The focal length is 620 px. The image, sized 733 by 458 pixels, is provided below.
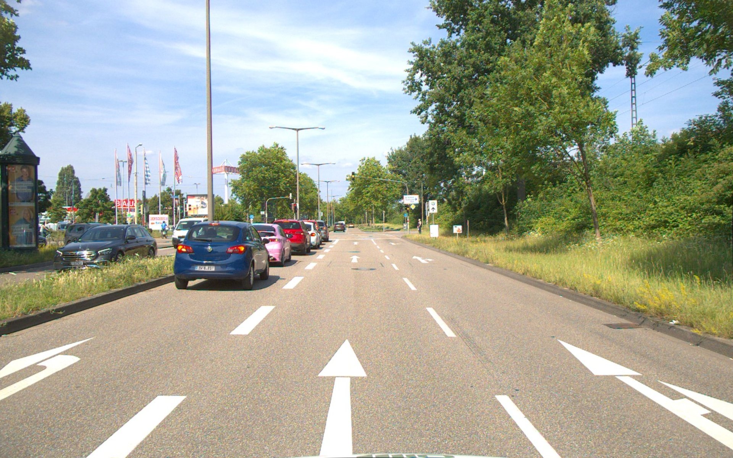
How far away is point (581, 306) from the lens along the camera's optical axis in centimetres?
1145

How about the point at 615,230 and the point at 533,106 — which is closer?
the point at 533,106

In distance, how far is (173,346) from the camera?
7464 millimetres

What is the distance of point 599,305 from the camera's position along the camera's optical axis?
11.3 meters

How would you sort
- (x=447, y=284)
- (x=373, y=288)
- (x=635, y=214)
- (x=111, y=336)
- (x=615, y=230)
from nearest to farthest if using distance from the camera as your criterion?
(x=111, y=336), (x=373, y=288), (x=447, y=284), (x=635, y=214), (x=615, y=230)

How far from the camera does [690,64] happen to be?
9.42 m

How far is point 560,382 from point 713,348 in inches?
114

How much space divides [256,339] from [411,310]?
3.63 m

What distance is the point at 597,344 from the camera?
785 centimetres

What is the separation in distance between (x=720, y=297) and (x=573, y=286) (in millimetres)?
3521

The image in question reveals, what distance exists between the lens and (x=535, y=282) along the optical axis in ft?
50.5

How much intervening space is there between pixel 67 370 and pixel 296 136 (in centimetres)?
5413

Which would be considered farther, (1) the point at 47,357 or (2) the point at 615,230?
(2) the point at 615,230

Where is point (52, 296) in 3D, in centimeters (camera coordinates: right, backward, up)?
(-532, -1022, -112)

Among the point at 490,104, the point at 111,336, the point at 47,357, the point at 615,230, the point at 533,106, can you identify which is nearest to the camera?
the point at 47,357

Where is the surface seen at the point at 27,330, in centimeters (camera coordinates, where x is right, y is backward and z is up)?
(-471, -842, -137)

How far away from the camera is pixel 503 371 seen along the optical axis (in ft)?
21.0

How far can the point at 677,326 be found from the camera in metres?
8.62

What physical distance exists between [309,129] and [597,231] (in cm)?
3748

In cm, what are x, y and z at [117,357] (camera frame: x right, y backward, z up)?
(-284, -688, -140)

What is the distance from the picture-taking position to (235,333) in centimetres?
847

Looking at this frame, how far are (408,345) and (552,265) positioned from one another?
8.89 metres
